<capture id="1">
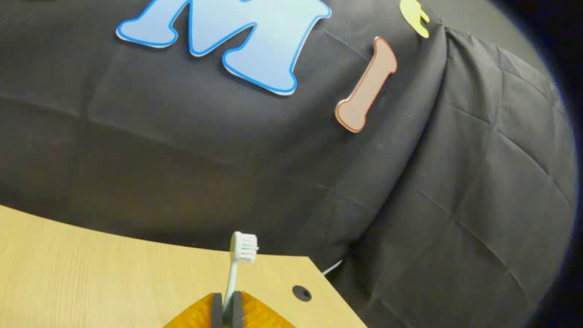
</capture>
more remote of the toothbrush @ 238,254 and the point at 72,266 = The point at 72,266
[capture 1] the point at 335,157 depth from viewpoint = 25.3 inches
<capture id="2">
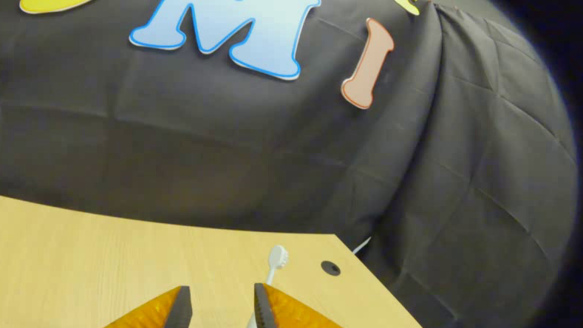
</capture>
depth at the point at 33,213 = 8.7 inches
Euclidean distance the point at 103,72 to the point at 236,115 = 13.0 inches
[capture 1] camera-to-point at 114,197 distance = 15.4 inches
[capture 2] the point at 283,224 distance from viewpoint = 26.2 inches
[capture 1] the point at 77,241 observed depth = 9.7 inches
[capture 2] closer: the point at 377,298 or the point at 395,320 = The point at 395,320
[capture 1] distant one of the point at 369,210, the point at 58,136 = The point at 369,210
